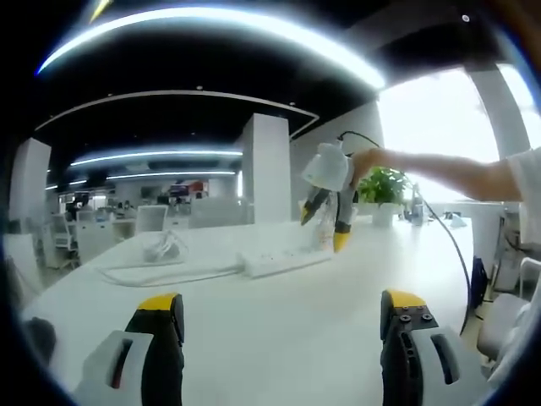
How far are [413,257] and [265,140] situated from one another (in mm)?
3071

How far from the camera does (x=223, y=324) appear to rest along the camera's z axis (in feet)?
0.53

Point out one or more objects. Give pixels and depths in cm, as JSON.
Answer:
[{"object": "strip", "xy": [283, 259], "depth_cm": 32.6}]

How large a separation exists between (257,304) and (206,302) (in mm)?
68

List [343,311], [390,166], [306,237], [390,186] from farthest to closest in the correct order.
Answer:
[390,186], [306,237], [390,166], [343,311]

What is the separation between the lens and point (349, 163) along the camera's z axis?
310 millimetres

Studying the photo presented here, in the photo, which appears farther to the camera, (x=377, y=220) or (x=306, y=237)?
(x=377, y=220)

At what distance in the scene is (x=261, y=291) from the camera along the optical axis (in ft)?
0.80

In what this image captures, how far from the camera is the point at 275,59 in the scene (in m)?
1.65

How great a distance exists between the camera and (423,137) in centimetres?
122.6

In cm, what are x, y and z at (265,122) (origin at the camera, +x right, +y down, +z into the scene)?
(-19.3, -157.2, 301.1)

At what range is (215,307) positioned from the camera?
0.632ft

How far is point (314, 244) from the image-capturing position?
0.38m

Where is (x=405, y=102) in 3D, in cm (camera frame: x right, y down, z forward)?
(141.4, -116.0, 132.9)

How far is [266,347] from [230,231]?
23.28 inches

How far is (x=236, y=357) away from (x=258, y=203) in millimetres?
2941

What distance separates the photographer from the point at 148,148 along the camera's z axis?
3.38m

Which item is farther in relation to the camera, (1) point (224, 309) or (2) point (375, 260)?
(2) point (375, 260)
